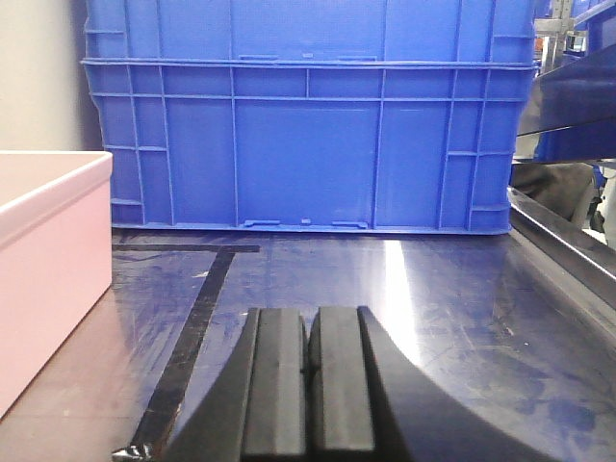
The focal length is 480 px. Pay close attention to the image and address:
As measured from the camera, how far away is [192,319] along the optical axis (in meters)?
0.33

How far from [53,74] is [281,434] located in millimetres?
475

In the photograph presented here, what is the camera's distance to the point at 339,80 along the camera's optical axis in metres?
0.44

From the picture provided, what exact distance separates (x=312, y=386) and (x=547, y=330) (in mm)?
290

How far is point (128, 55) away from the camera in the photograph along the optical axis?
17.37 inches

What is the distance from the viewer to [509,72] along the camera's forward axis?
0.44 m

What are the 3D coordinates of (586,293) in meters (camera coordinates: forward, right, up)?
(0.375, 0.219, -0.060)

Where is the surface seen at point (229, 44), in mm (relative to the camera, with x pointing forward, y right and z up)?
(438, -70, 157)

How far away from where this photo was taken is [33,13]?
423mm

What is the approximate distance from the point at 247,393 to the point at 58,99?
46.4cm

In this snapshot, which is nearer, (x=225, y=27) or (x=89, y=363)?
(x=89, y=363)

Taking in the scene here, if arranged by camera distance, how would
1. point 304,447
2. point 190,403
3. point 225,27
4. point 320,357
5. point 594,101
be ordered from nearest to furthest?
1. point 304,447
2. point 320,357
3. point 190,403
4. point 225,27
5. point 594,101

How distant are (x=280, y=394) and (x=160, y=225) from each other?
1.418 feet

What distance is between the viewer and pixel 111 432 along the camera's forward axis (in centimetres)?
22.4

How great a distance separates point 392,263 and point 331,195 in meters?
0.10

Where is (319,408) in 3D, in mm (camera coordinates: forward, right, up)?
(78, 2, -31)

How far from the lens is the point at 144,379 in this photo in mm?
263

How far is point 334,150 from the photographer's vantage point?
1.525ft

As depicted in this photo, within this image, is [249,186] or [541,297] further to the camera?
[249,186]

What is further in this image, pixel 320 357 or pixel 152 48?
pixel 152 48

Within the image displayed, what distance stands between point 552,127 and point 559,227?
0.17 metres

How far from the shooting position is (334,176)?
47.2 cm

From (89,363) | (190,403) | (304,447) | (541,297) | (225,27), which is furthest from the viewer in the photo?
(225,27)
